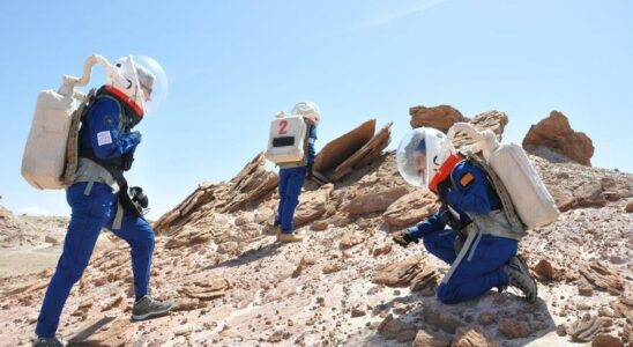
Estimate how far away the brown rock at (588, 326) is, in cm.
365.4
